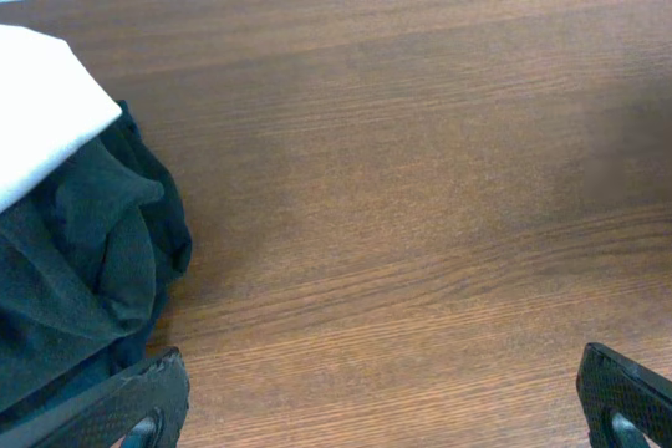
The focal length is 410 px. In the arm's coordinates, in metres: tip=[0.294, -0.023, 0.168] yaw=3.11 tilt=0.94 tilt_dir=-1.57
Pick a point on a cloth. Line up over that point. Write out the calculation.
Cloth: at (51, 110)
Going straight down, the gripper lands at: (392, 410)
Offset right in the picture ≈ -0.162 m
Offset up in the picture ≈ 0.121 m
Picture right, in the arm's axes = (cos(yaw), sin(yaw)) = (cos(3.11), sin(3.11)) = (-1.000, 0.032)
Picture up, in the arm's axes = (-sin(yaw), cos(yaw)) = (-0.032, -1.000)
Move = offset right × picture right + offset up × picture up = -0.162 × (-1.000, 0.032) + 0.121 × (-0.032, -1.000) = (0.158, -0.126) m
New position = tip + move = (0.294, -0.023) + (0.158, -0.126) = (0.452, -0.149) m
Distance to move = √(0.158² + (-0.126)²) = 0.202 m
Already lined up (within 0.02 m)? 0.202 ≥ 0.02, so no
